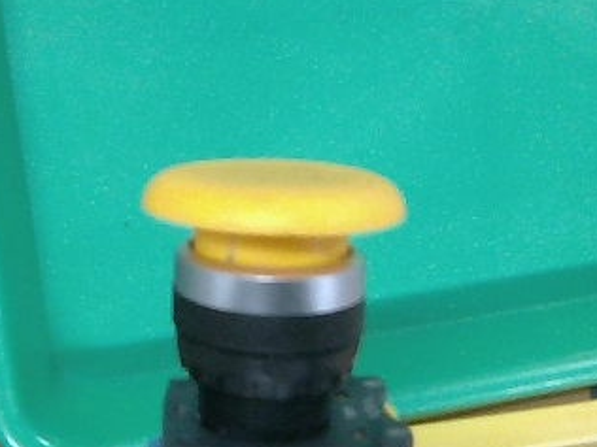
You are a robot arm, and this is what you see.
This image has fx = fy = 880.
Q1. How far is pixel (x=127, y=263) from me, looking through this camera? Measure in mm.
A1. 271 millimeters or so.

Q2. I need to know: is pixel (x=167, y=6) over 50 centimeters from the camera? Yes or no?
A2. no

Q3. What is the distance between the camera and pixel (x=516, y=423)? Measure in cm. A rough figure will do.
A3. Roughly 29 centimeters.

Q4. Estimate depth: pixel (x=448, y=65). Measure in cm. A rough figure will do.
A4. Pixel (x=448, y=65) sits about 29 centimeters away.

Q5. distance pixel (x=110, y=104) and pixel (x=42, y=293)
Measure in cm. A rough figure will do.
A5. Roughly 6 centimeters.

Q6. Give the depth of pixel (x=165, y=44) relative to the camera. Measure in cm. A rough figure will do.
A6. Somewhere near 26 centimeters.

